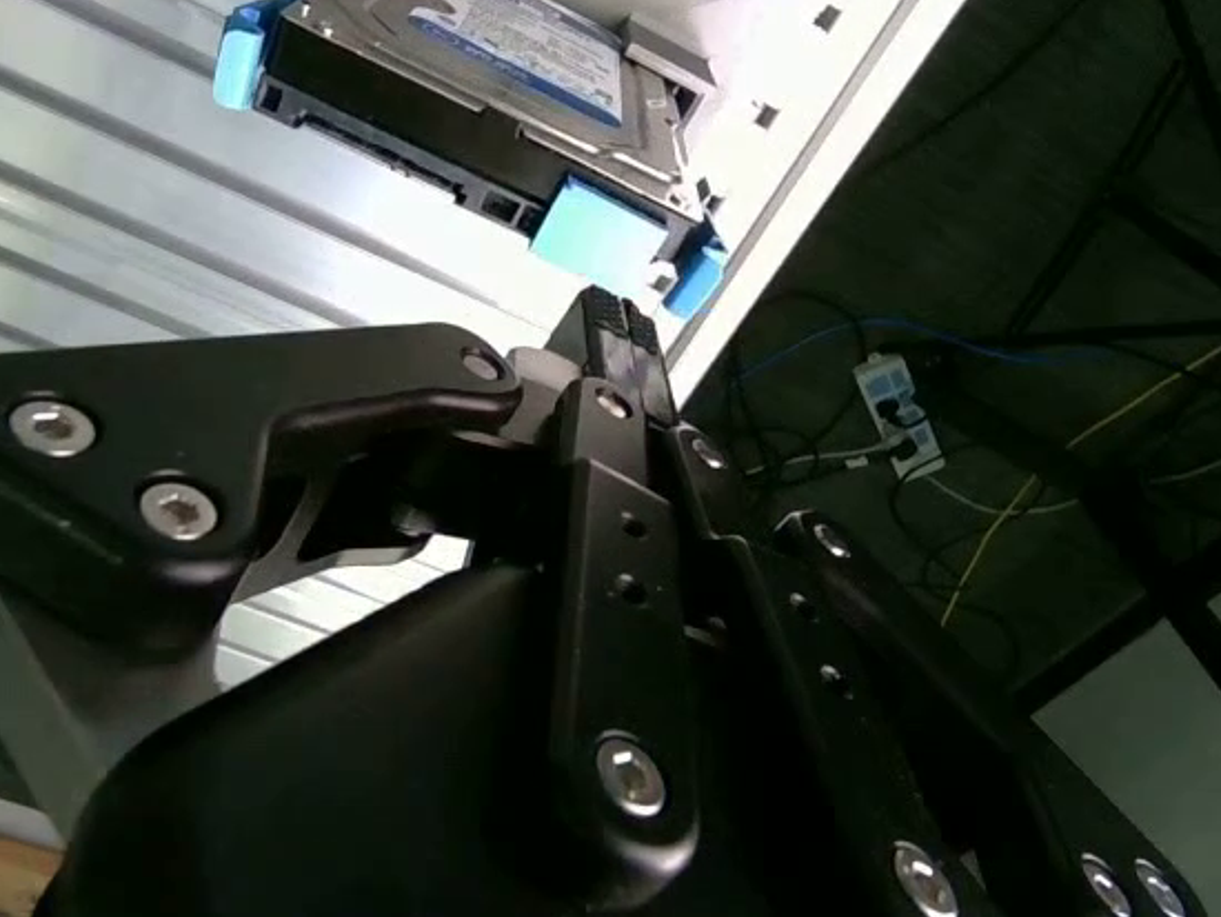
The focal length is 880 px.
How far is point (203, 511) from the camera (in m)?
0.073
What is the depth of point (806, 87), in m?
0.331
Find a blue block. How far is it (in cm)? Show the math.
Position in the image: (591, 236)
Edges: (547, 212), (650, 264)
Span in pixels = √((650 - 547)² + (264 - 212)²) = 115 px
True span ≈ 2.6 cm
Depth = focal length × true span / span in pixels = 880 × 2.6 / 115 = 19.9 cm
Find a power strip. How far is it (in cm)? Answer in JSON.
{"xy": [884, 380], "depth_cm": 134.0}
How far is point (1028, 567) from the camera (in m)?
1.533
